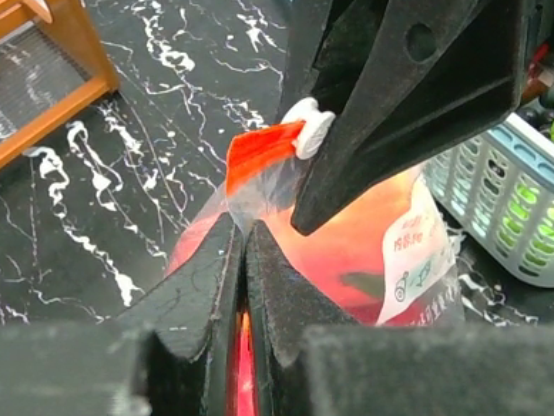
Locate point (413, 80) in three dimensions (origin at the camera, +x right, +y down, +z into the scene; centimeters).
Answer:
(3.3, -3.1, 13.3)

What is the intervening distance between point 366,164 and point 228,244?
0.209ft

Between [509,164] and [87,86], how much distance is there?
40.0 cm

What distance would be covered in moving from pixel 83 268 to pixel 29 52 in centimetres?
28.8

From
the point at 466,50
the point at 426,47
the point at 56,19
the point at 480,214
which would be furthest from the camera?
the point at 56,19

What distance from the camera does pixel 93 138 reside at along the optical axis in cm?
53.7

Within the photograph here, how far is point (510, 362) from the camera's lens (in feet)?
0.11

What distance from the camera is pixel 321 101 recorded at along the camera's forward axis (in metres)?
0.16

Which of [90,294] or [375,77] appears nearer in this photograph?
[375,77]

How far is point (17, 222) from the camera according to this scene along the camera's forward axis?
1.630 ft

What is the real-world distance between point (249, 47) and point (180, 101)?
0.317 ft

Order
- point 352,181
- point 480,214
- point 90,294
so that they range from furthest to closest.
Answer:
point 90,294
point 480,214
point 352,181

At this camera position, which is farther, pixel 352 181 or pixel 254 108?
pixel 254 108

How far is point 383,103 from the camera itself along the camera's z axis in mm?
141

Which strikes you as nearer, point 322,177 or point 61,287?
point 322,177

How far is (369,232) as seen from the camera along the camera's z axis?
21.9cm

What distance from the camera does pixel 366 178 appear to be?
0.18 m

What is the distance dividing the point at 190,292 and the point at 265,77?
48.3cm

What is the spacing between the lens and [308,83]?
0.517 ft

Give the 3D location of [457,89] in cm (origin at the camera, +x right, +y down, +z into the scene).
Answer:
(5.1, -3.4, 15.8)

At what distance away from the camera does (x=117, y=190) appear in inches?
19.85

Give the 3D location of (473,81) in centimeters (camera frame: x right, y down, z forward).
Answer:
(5.5, -3.5, 15.6)

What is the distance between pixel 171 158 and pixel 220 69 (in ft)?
0.38
